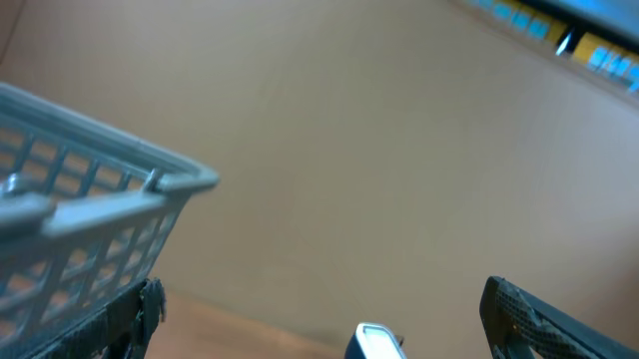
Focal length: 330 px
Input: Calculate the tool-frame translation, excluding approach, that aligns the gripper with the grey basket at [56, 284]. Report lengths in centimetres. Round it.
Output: 12 cm left and 4 cm down
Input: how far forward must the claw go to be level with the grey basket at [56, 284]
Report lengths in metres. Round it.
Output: 0.04 m
